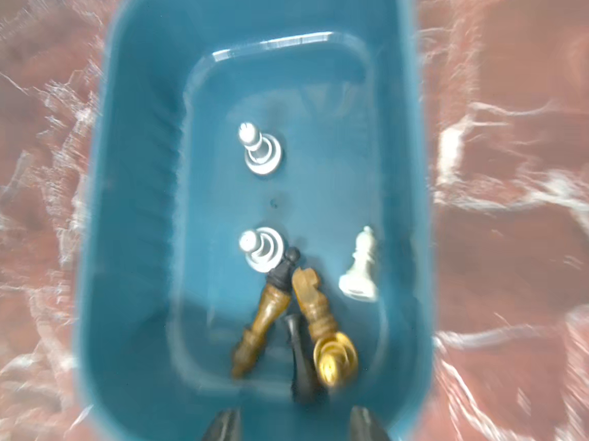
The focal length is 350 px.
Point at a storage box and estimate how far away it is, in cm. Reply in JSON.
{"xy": [138, 194], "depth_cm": 21.0}
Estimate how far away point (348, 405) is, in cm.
17.7
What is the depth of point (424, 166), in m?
0.144
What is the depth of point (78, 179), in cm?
26.7
